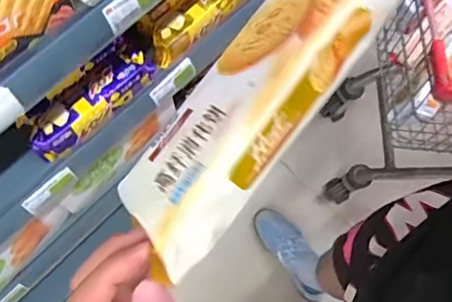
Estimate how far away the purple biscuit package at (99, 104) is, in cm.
71.1
